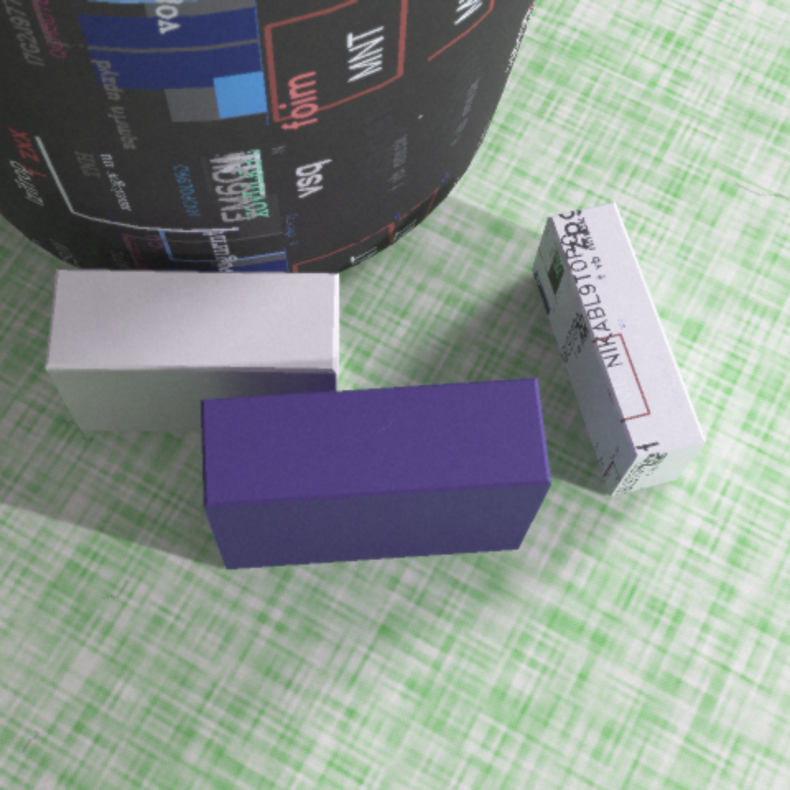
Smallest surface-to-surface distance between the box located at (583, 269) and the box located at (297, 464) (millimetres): 22
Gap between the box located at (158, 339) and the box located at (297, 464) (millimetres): 9
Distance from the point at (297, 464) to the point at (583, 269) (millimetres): 91
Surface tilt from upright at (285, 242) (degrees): 5
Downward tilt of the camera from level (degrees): 69
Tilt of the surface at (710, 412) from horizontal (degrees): 0
